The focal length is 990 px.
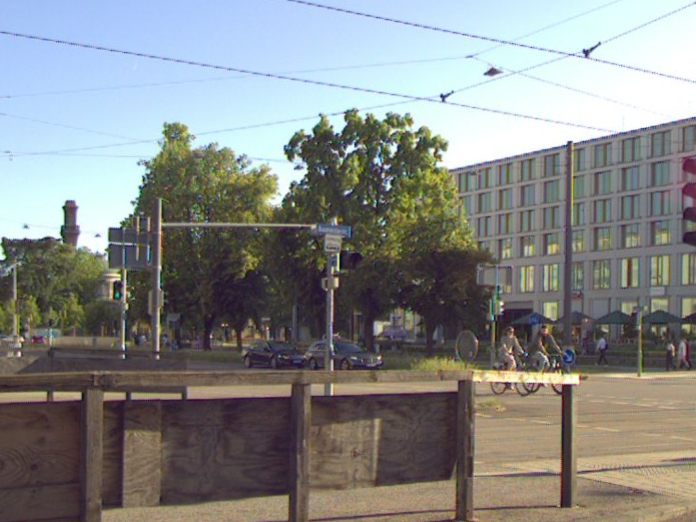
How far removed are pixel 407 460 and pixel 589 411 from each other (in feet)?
39.7

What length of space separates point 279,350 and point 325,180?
1759 centimetres

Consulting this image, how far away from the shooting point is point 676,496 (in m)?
8.68

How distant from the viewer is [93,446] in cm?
564

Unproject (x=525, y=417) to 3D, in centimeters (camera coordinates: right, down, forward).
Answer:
(306, 261, 1719)

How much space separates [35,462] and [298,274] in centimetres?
6558

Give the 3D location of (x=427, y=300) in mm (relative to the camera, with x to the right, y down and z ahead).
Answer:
(4845, 2393, 62025)

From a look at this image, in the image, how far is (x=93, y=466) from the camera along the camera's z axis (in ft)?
18.7

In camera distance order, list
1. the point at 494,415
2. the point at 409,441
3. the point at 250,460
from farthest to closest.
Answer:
the point at 494,415 → the point at 409,441 → the point at 250,460

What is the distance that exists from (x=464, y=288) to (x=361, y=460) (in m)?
53.8

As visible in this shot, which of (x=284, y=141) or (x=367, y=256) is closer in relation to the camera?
(x=367, y=256)

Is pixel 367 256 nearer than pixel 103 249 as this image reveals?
No

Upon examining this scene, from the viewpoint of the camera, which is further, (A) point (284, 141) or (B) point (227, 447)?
(A) point (284, 141)

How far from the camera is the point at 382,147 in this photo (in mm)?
66886

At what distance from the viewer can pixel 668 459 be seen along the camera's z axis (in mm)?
10880

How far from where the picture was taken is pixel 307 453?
651cm

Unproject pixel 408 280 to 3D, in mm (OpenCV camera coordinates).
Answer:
(3696, 1214, 62248)

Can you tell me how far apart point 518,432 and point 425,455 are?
7613 millimetres

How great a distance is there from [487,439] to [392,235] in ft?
159

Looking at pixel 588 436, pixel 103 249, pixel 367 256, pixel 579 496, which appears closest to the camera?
pixel 579 496

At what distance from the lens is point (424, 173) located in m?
64.9

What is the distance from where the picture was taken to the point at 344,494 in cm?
814

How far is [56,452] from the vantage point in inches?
218
